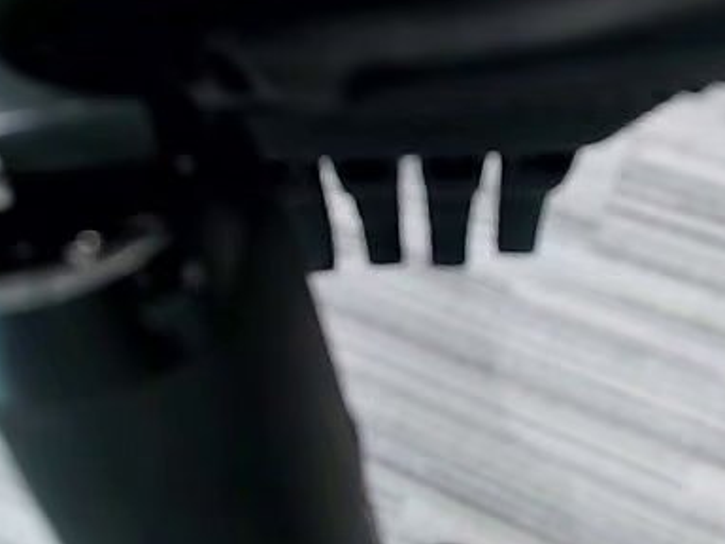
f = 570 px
* **the point at (219,99) depth (from camera):** 6.2 cm
* **spatial distance the point at (219,99) to the point at (108,533):** 5.0 cm
* **the point at (482,442) camera depth:** 57.3 cm
* **Euclidean the point at (482,442)–the point at (280,259):** 54.5 cm
